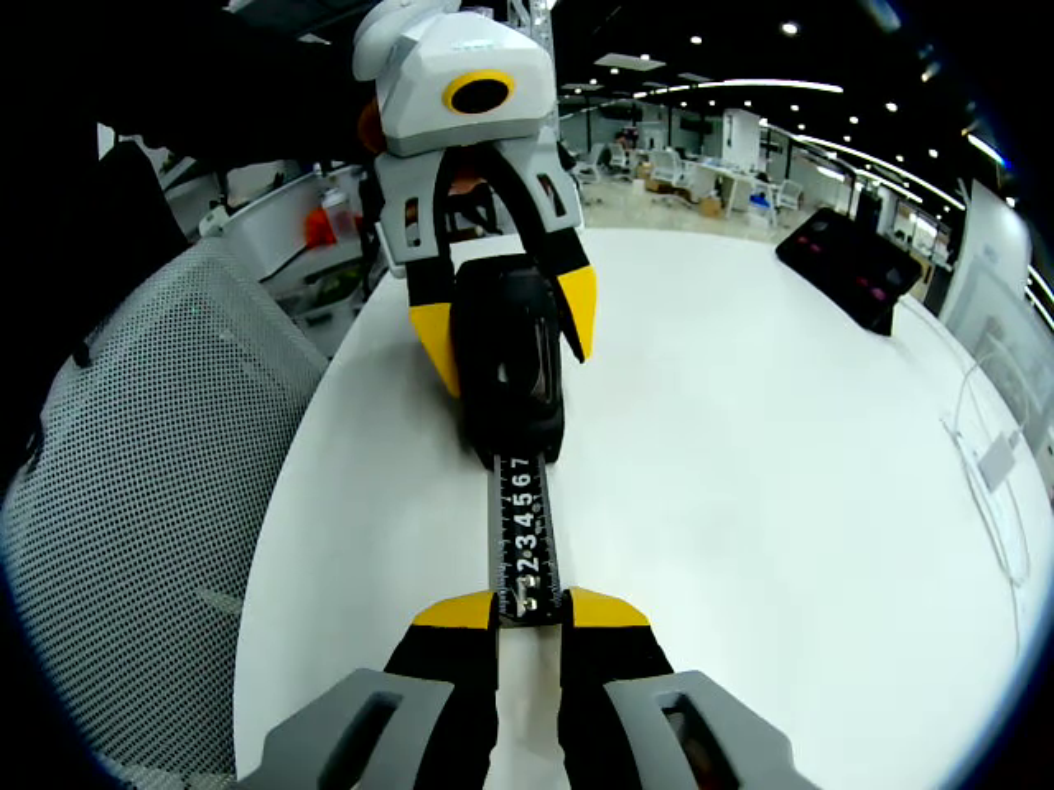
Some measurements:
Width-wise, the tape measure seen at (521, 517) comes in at 2.4 cm.
